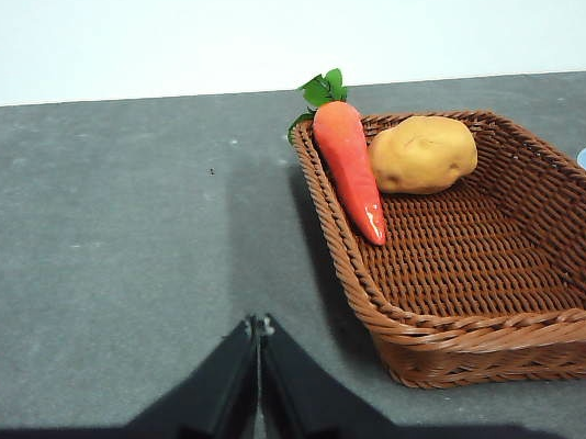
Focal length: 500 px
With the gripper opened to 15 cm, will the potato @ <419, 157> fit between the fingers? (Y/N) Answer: Y
